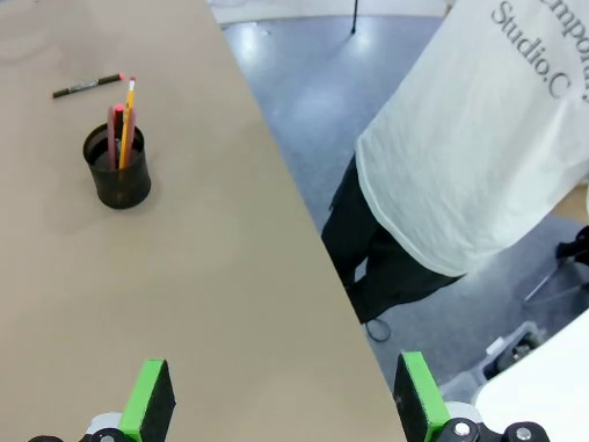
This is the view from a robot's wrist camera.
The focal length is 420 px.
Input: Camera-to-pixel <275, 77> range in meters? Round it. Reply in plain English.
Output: The depth is 2.1 m.
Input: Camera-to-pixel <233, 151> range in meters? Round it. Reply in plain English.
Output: The depth is 0.7 m.
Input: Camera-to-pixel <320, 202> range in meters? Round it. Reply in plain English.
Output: The depth is 1.8 m.
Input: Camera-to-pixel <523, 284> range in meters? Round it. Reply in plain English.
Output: The depth is 1.8 m.
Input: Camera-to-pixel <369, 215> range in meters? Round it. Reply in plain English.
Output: The depth is 0.8 m.
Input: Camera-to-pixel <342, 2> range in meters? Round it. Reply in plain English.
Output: The depth is 2.6 m.
